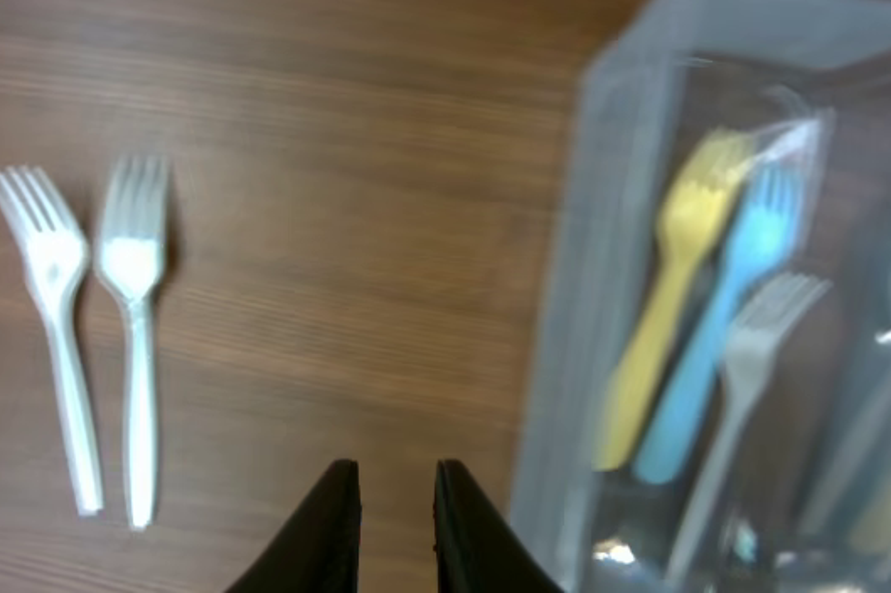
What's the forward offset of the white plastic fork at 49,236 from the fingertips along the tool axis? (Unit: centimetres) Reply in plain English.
The forward distance from the fingertips along the gripper's axis to the white plastic fork at 49,236 is 16.3 cm.
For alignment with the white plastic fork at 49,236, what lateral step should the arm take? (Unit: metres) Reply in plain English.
Laterally, the white plastic fork at 49,236 lies away from the gripper tips by 0.162 m to the left.
